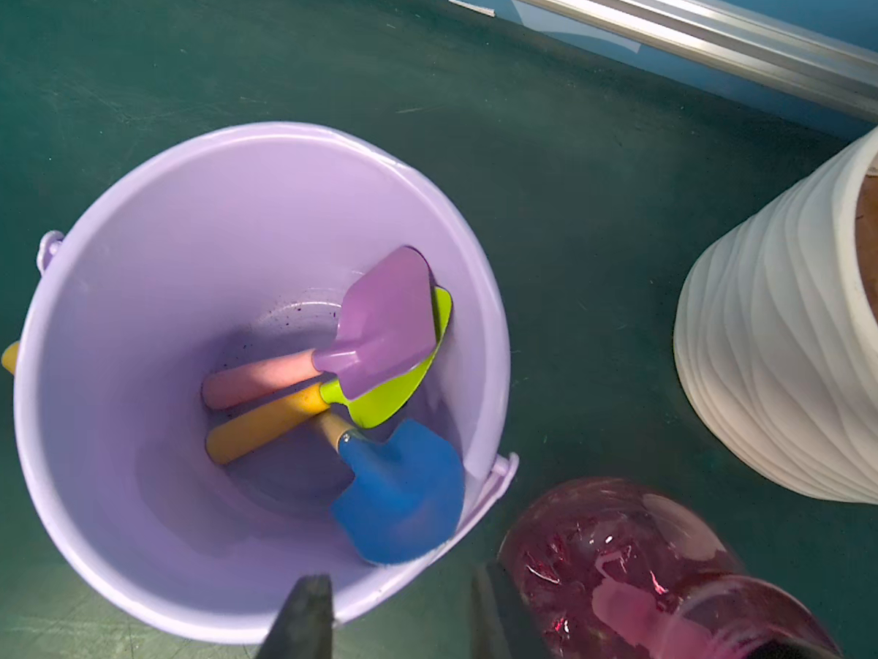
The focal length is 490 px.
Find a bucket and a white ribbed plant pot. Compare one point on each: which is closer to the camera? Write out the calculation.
Bucket: pixel (199, 275), depth ≈ 30.2 cm
White ribbed plant pot: pixel (799, 388), depth ≈ 26.8 cm
Comparison: 26.8 < 30.2
Answer: white ribbed plant pot
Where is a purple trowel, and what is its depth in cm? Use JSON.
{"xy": [385, 339], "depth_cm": 27.5}
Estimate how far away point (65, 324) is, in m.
0.224
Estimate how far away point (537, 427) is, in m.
0.382
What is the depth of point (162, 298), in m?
0.283
